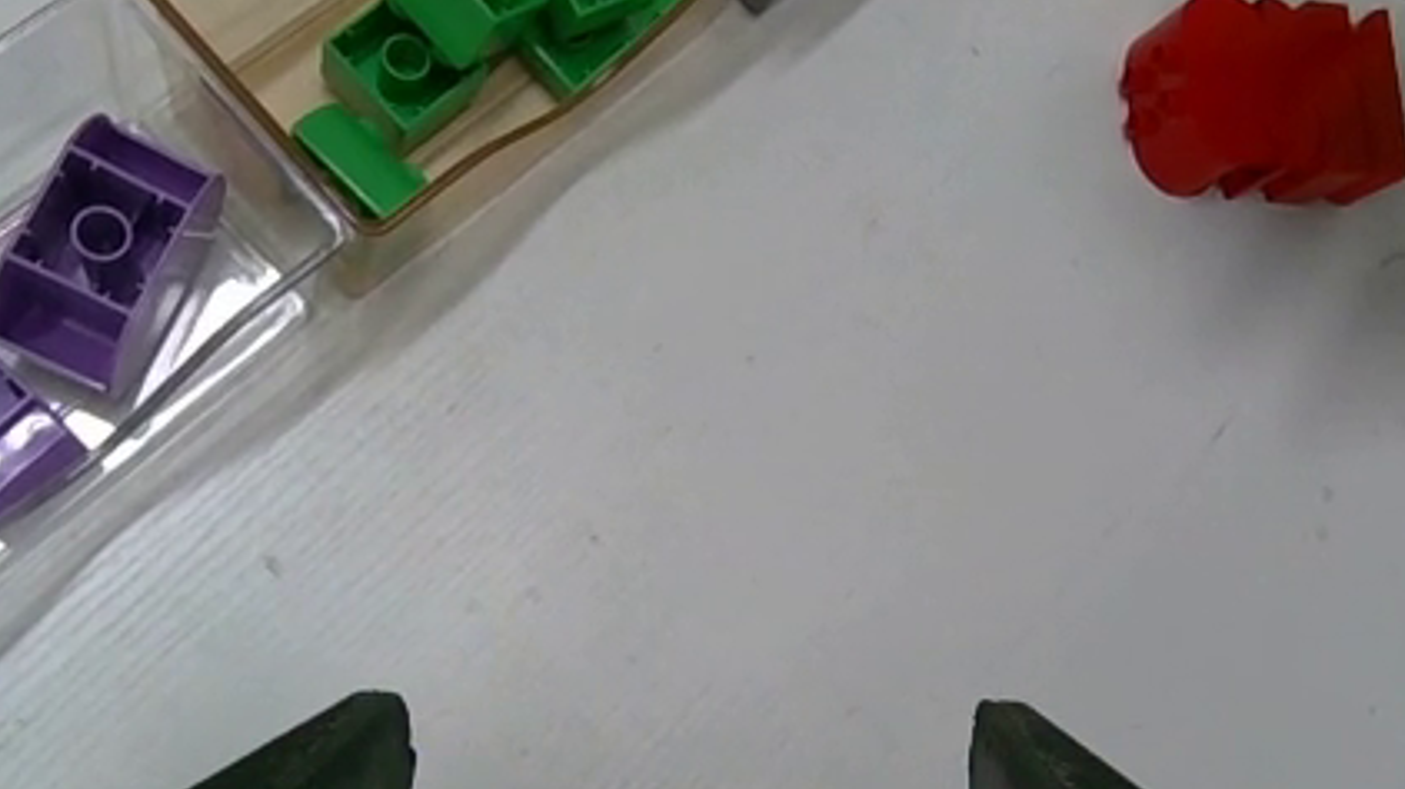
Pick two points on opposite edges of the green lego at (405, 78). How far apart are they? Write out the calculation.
Real size ≈ 3.5 cm
Edge pixels: (344, 31), (451, 115)
Size in pixels = √((451 − 344)² + (115 − 31)²) = 136 px
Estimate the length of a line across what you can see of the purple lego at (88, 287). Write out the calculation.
Real size ≈ 6.2 cm
Edge pixels: (47, 369), (160, 150)
Size in pixels = √((160 − 47)² + (369 − 150)²) = 246 px
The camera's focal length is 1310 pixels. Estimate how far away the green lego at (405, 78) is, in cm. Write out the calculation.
Distance from the camera = focal length × real size / size in pixels = 1310 × 3.5 / 136 = 33.7 cm
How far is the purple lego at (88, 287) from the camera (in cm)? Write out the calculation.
Distance from the camera = focal length × real size / size in pixels = 1310 × 6.2 / 246 = 33.0 cm
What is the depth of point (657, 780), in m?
0.39
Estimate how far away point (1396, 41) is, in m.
0.52
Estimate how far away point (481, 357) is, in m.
0.38
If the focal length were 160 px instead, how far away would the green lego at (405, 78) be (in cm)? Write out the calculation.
Distance from the camera = focal length × real size / size in pixels = 160 × 3.5 / 136 = 4.1 cm
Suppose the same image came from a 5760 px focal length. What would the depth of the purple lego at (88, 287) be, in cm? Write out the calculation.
Distance from the camera = focal length × real size / size in pixels = 5760 × 6.2 / 246 = 145.2 cm
